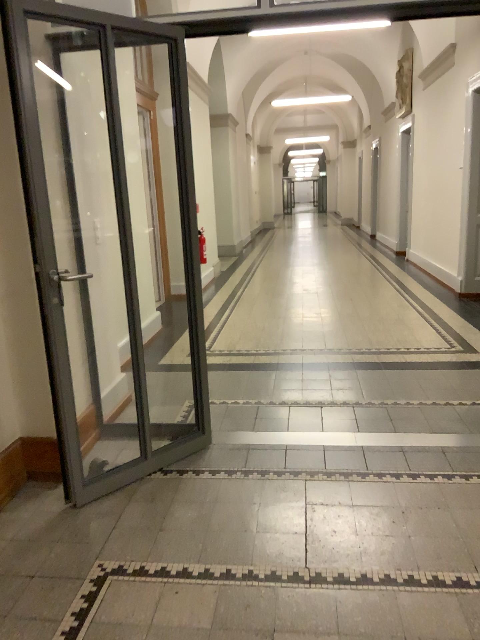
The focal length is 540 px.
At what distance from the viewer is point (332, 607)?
5.76 ft

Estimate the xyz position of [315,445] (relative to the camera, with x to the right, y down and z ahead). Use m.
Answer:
(0.41, 0.71, 2.87)

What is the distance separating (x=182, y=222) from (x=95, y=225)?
753 millimetres

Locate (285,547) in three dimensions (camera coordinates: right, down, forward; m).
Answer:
(0.18, 0.90, 2.06)

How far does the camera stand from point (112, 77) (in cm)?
264

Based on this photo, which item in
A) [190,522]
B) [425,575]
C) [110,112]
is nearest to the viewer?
[425,575]

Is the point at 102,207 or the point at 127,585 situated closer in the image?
the point at 127,585

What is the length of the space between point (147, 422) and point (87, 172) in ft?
4.87

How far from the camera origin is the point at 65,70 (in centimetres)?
305

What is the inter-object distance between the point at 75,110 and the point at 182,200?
0.99 metres

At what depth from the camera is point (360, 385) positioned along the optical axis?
12.3 feet

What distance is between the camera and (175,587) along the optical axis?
6.18ft

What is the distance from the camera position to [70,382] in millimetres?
2273

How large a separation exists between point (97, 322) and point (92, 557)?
4.64 ft

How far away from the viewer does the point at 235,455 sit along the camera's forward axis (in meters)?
2.79

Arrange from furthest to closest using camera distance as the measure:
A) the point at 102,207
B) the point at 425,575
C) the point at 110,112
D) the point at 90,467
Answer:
the point at 102,207, the point at 110,112, the point at 90,467, the point at 425,575

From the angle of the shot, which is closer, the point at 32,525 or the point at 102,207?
the point at 32,525

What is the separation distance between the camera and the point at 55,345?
2.23 metres

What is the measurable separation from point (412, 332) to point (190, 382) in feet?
7.46

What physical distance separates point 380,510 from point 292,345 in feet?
8.23

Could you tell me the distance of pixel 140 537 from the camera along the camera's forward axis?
2.16 metres

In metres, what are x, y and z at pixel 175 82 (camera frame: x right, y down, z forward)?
(-0.30, -1.10, 2.56)

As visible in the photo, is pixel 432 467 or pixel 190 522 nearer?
pixel 190 522
